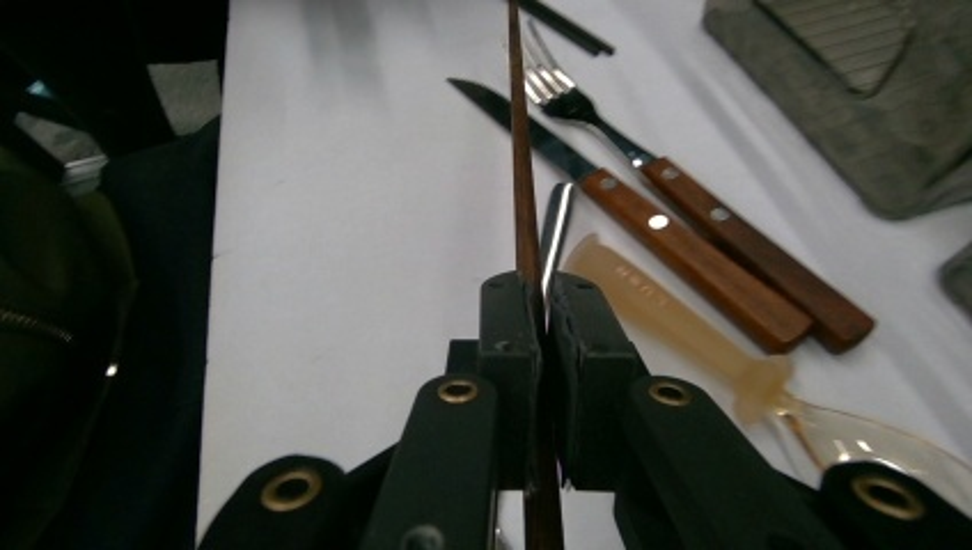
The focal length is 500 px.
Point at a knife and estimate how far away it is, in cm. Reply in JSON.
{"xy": [766, 317], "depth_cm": 15.9}
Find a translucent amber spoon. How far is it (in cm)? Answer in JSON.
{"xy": [837, 436], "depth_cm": 14.5}
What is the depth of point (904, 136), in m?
0.168
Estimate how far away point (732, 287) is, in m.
0.167
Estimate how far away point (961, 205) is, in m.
0.186
